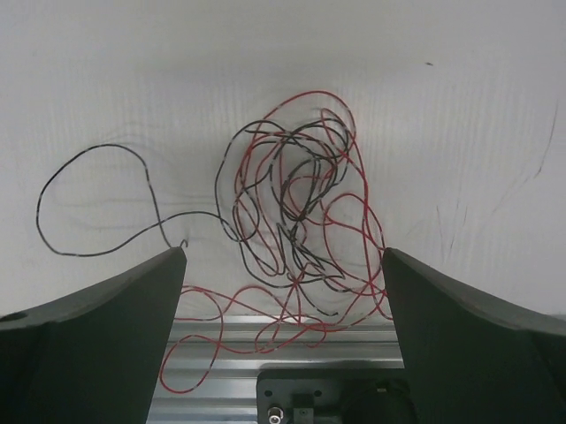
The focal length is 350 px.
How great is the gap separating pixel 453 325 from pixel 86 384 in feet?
0.291

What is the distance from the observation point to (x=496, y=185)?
9.30 inches

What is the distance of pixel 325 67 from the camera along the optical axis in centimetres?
21.8

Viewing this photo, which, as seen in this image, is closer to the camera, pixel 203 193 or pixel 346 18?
pixel 346 18

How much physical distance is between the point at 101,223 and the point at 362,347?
0.225 m

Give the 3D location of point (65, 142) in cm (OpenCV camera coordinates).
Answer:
(-15.1, -5.1, 23.6)

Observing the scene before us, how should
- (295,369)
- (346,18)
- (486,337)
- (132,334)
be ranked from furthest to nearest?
(295,369)
(346,18)
(132,334)
(486,337)

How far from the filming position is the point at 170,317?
0.432 feet

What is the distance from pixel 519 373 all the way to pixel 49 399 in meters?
0.090

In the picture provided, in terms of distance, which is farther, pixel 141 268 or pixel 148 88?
pixel 148 88

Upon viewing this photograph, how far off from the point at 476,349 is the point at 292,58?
0.641 feet

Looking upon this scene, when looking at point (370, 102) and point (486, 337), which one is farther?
point (370, 102)

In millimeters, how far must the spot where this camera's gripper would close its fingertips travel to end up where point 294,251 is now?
105

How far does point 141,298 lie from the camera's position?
0.345 ft

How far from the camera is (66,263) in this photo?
26.2 cm

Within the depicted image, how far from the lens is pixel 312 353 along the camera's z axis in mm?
282

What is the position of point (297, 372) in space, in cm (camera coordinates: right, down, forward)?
(1.1, 12.8, 28.2)

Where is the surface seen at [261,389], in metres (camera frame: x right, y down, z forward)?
(-0.019, 0.144, 0.285)

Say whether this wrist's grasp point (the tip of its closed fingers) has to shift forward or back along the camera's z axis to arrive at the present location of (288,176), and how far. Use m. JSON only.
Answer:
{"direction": "forward", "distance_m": 0.088}

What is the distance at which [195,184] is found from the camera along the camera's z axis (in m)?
0.241

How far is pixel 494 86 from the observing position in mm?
219

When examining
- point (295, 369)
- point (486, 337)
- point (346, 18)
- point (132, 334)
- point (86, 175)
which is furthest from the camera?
point (295, 369)

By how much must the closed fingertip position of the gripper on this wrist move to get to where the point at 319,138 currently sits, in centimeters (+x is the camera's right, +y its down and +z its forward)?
(2.5, -7.0, 8.1)

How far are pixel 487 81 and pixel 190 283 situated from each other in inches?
9.77

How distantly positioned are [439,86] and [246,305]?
0.206 m

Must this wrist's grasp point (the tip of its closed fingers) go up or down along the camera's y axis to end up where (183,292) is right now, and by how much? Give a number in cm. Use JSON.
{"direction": "down", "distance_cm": 4.0}

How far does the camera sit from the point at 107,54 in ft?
0.721
